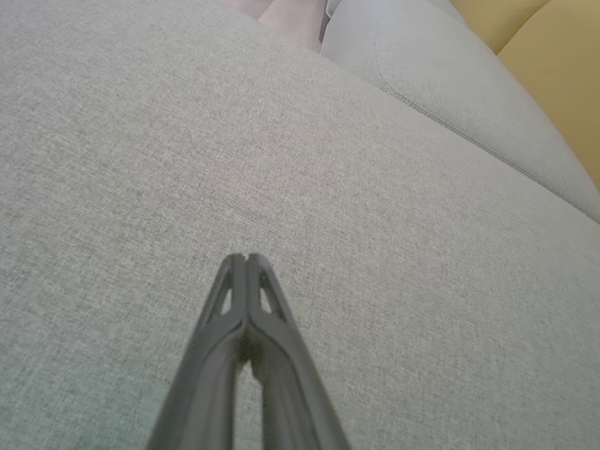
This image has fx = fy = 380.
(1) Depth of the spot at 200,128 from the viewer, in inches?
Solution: approx. 8.4 in
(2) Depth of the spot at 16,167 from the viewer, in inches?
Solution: approx. 5.6 in
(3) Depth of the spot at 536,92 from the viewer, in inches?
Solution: approx. 48.2 in
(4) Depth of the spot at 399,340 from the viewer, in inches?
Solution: approx. 7.6 in
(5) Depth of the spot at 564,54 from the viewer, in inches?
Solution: approx. 47.6 in
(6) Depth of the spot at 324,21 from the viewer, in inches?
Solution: approx. 75.1 in
